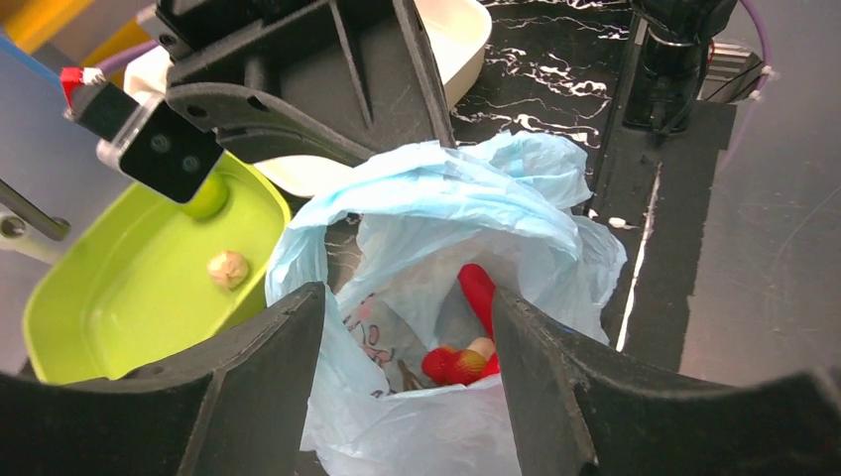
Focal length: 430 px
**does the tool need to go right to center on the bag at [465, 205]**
Yes

